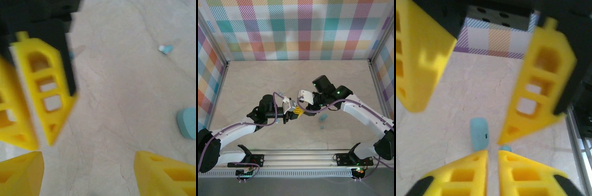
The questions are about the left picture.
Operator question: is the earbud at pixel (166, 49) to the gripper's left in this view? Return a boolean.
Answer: false
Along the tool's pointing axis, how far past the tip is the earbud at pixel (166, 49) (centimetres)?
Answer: ~27.2 centimetres
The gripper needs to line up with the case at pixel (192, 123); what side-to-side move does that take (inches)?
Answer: 7.3 inches right
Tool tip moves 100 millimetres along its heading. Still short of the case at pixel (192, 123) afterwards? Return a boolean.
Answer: true
